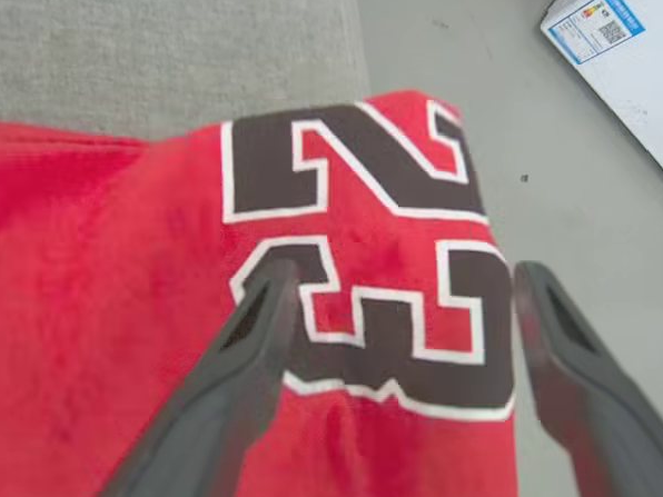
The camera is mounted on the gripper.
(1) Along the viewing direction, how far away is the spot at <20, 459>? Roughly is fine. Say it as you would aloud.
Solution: Fifteen centimetres
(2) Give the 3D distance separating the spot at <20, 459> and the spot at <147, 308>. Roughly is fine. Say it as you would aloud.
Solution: Five centimetres
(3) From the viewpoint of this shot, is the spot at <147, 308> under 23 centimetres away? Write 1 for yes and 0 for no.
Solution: 1
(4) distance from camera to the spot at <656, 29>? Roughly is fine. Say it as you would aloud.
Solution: Sixty-one centimetres
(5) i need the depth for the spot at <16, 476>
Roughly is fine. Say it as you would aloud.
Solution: Fifteen centimetres
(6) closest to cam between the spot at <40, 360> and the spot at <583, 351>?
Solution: The spot at <583, 351>
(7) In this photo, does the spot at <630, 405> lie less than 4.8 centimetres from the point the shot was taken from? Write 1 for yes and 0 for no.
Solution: 0
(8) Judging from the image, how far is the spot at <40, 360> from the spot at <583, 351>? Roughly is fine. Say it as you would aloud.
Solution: Fourteen centimetres
